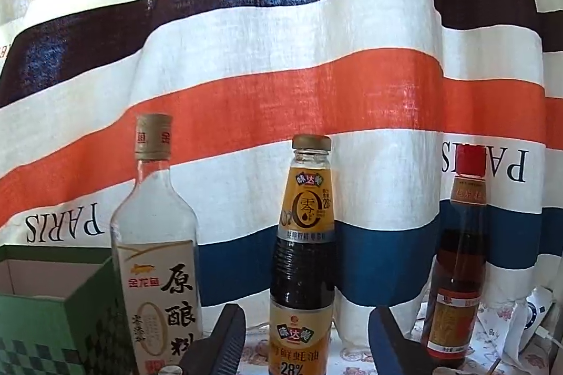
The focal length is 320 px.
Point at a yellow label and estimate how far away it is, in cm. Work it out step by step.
Pixel: (308, 206)
Opposite edges: (305, 168), (305, 242)
Span in pixels = 242 - 168 = 74 px
Real span ≈ 6.0 cm
Depth = focal length * real span / span in pixels = 320 * 6.0 / 74 = 25.9 cm
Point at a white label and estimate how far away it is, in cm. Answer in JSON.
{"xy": [155, 256], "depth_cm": 21.7}
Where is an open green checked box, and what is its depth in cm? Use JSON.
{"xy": [37, 330], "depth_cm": 16.7}
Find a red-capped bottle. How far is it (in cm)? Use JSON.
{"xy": [460, 267], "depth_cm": 31.9}
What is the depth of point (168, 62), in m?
0.23
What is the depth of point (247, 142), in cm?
26.6
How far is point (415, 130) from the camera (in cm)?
22.3
